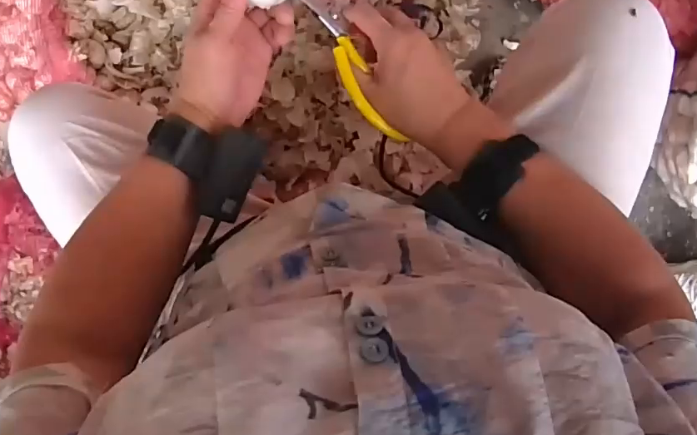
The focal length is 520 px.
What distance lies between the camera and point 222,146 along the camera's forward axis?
0.36 meters

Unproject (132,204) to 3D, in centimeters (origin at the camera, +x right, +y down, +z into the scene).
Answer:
(-15.8, -0.7, 35.5)

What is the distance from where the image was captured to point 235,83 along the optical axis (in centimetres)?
39.8

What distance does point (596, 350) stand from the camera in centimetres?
20.6

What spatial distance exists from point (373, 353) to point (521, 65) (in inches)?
13.60

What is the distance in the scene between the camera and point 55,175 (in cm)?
42.4

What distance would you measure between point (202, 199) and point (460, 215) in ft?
0.66

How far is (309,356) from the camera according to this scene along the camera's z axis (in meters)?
0.21

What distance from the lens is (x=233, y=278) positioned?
1.073 feet

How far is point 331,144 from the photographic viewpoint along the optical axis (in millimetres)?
773

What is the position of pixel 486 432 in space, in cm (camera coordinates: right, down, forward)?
(5.7, 8.4, 18.5)

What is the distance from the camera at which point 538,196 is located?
0.36 metres

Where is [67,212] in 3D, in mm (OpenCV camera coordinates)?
(-259, 1, 428)

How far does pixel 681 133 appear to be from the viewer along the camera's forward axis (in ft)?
2.10
